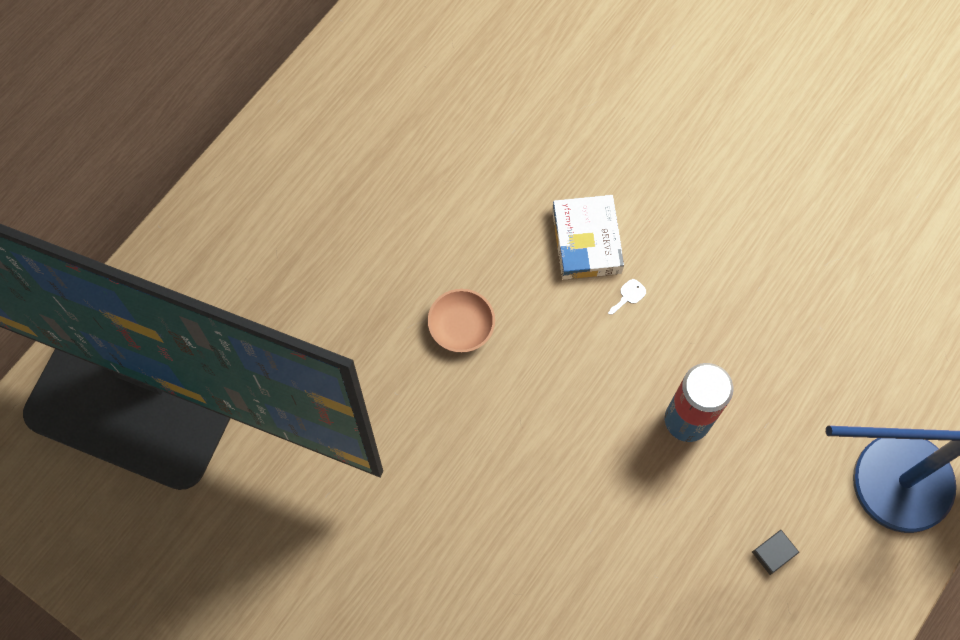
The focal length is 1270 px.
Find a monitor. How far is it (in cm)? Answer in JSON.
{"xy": [171, 362], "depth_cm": 119.5}
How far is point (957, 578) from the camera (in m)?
2.029
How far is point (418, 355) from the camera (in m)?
1.459
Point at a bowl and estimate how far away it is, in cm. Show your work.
Position in the image: (461, 320)
Endpoints: (428, 320), (494, 320)
Apparent size = 494 - 428 = 66 px
Real size ≈ 7.6 cm
Distance from the camera = focal length * real size / apparent size = 1270 * 7.6 / 66 = 146.2 cm
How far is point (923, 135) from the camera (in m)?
1.562
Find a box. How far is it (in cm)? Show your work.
Position in the image: (587, 237)
Endpoints: (582, 198), (593, 276)
Apparent size = sqrt((593 - 582)^2 + (276 - 198)^2) = 79 px
Real size ≈ 9.5 cm
Distance from the camera = focal length * real size / apparent size = 1270 * 9.5 / 79 = 152.7 cm
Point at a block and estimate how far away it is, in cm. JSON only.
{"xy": [775, 552], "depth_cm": 137.1}
